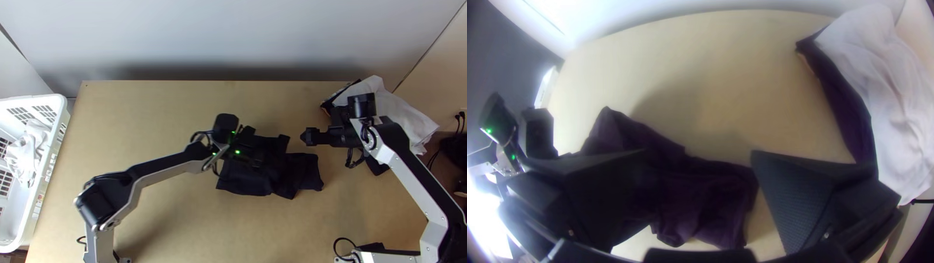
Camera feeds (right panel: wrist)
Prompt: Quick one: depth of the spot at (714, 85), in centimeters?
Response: About 28.5 cm.

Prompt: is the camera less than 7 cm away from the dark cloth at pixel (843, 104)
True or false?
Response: False.

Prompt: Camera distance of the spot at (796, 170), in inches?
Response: About 2.3 in.

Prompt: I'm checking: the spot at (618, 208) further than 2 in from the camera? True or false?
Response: True.

